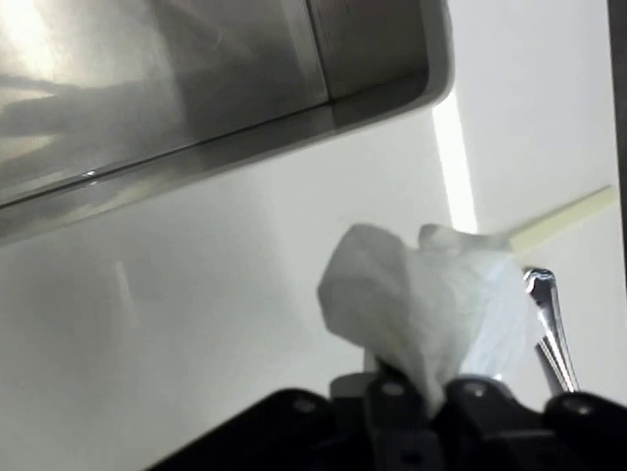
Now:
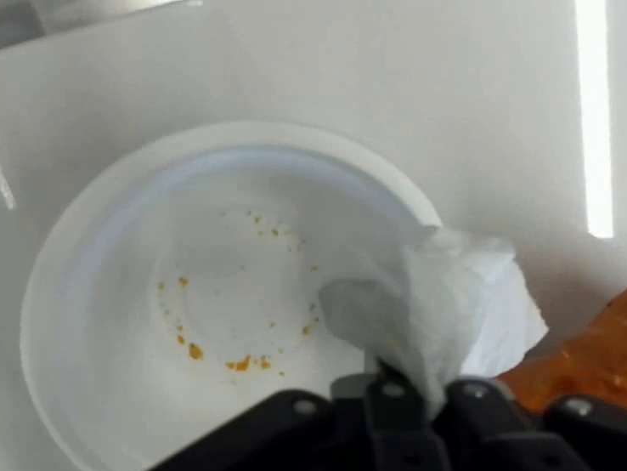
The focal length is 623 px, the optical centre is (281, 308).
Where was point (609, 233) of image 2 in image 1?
hidden
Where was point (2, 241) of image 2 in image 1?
out of view
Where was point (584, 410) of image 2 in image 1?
on the gripper
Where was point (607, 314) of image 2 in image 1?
out of view
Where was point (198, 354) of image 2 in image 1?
out of view
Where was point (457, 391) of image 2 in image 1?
on the gripper
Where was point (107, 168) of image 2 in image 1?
out of view
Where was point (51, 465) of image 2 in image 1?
out of view
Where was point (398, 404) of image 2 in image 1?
on the gripper
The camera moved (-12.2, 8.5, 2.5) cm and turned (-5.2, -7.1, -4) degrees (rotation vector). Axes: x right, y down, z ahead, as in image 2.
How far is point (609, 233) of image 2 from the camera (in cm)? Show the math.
In image 1: hidden, so can't triangulate
Depth ≈ 28.8 cm
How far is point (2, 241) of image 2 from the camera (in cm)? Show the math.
In image 1: out of view, so can't triangulate
Depth ≈ 24.5 cm
